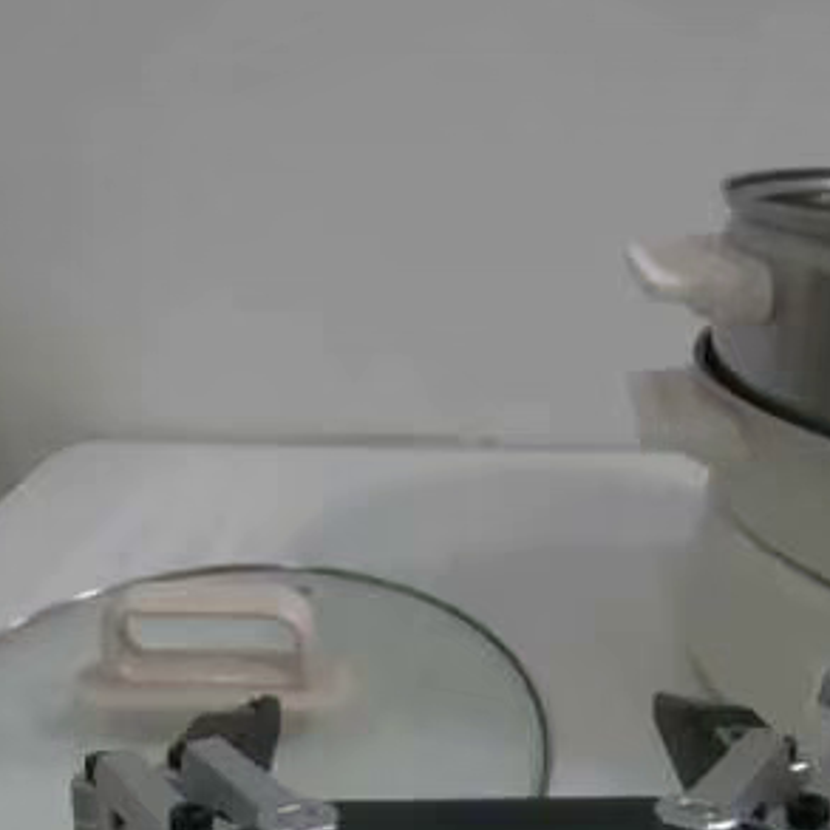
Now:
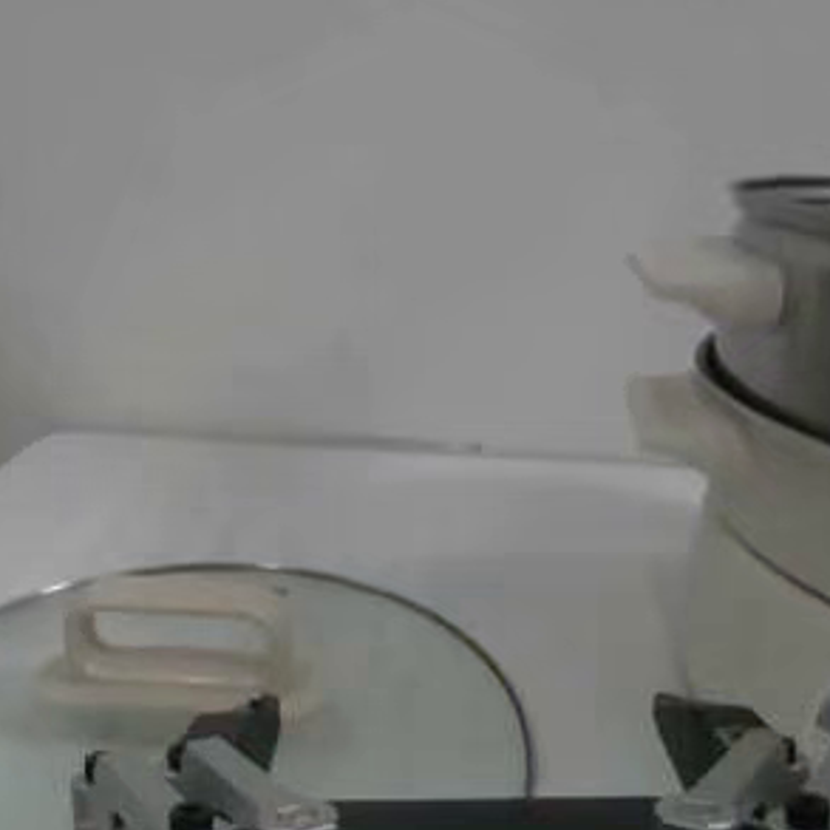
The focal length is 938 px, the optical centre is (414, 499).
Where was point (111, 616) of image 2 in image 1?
[144, 619]
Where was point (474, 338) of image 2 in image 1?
[481, 336]
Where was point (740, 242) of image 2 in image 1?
[731, 240]
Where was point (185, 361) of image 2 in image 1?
[200, 368]
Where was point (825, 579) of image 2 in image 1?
[823, 563]
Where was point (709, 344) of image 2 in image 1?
[706, 337]
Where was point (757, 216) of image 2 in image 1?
[747, 216]
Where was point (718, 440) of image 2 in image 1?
[715, 433]
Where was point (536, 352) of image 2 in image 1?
[543, 347]
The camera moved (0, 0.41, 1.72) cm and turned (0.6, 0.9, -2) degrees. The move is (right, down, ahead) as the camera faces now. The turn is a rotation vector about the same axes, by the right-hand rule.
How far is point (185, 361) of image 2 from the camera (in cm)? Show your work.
Same point in image 1: (200, 368)
Lens distortion: small
Without the rotation = (200, 368) rotated by (-0.6, -0.9, 2) degrees = (189, 370)
Parallax in y = 370 - 361 = 9 px, too small to triangulate
Depth ~ 69.9 cm
